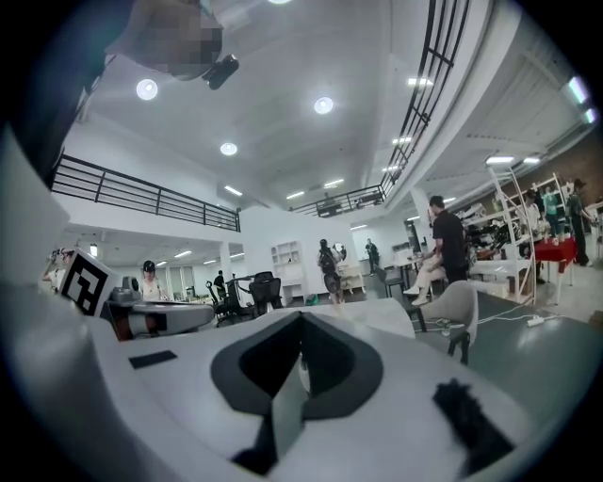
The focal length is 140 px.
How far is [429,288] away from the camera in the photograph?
191.4cm

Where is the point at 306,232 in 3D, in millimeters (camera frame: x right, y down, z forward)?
(114, -228, 4263)

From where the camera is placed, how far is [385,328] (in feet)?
2.089

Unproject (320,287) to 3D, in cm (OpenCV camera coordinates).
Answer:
(52.9, 139.6, 403.4)

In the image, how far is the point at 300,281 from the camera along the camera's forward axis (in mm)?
3971

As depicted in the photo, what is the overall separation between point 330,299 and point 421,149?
4.076 m

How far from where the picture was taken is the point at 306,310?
3.997 feet

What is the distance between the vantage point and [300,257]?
4219 mm

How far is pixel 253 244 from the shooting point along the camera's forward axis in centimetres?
470.1

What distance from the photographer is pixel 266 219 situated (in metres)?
4.652

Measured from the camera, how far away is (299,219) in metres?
4.359

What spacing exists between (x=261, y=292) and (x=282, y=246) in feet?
7.924

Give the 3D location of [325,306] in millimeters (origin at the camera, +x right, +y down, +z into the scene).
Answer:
(207, 607, 1218)

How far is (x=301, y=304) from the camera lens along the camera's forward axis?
381.8 centimetres
